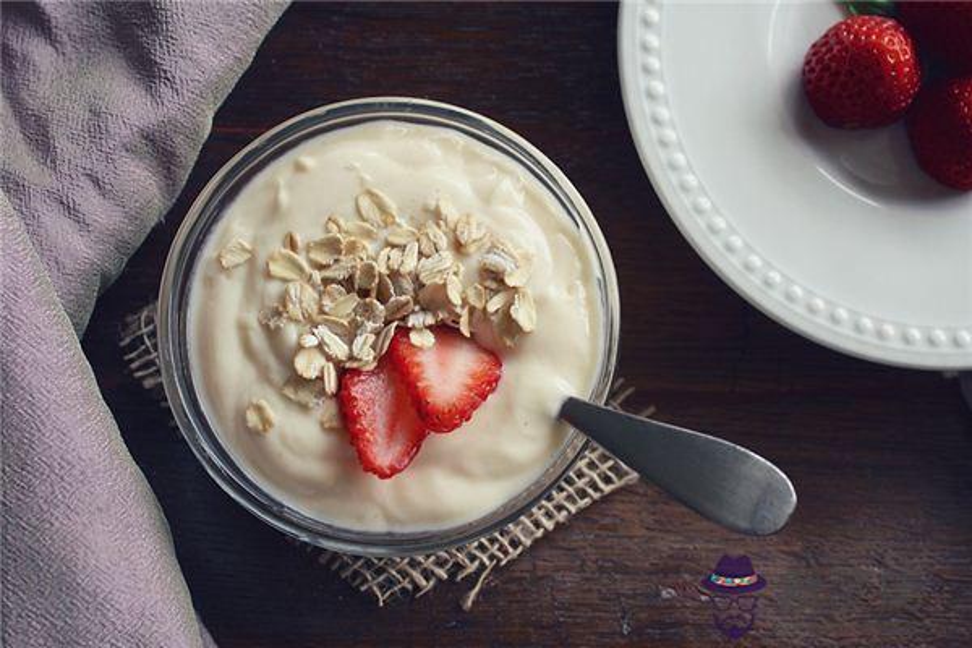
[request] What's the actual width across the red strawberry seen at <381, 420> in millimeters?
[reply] 17 mm
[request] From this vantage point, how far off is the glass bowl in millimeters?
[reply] 506 mm
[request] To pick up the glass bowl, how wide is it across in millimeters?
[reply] 119 mm
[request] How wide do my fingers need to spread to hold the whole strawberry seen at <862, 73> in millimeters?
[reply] 30 mm
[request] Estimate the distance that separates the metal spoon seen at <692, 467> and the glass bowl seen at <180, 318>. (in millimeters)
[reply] 139 mm
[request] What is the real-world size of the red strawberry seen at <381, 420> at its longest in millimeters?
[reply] 27 mm
